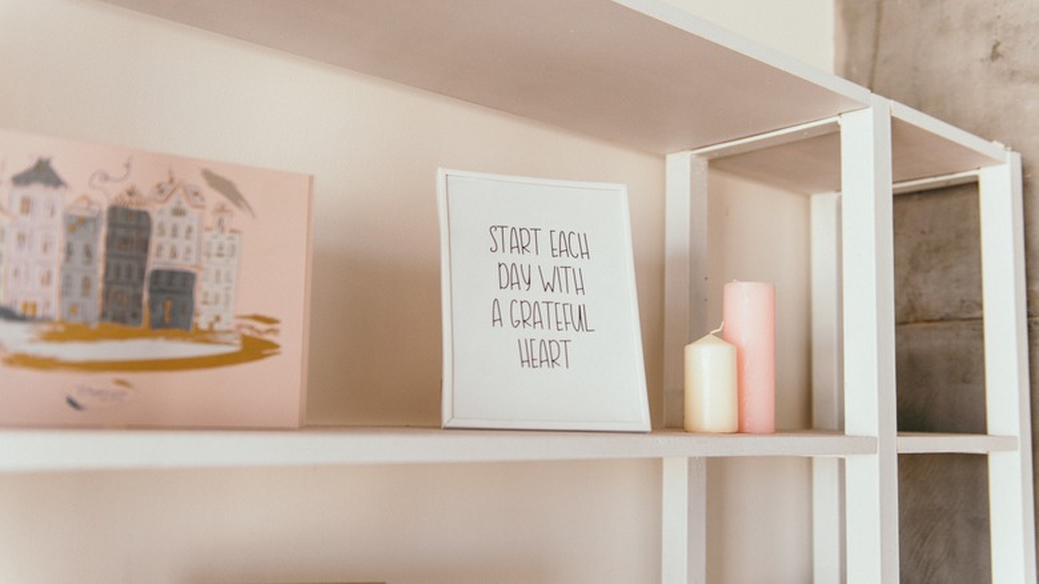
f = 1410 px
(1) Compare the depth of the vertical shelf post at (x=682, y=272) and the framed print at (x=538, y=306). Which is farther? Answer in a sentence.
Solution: Between the vertical shelf post at (x=682, y=272) and the framed print at (x=538, y=306), the object deeper in the scene is the vertical shelf post.
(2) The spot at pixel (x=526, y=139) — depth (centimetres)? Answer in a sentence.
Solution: The spot at pixel (x=526, y=139) appears at a camera distance of 191.9 centimetres.
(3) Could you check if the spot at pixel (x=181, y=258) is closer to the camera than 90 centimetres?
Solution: No
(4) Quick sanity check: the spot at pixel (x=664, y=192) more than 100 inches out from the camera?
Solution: No
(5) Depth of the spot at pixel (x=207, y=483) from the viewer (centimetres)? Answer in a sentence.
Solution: Seen from the camera, the spot at pixel (x=207, y=483) lies at a depth of 158.6 centimetres.
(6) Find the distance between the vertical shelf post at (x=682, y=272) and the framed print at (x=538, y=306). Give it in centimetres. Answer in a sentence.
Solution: A string stretched from the vertical shelf post at (x=682, y=272) to the framed print at (x=538, y=306) would measure 50.6 centimetres.
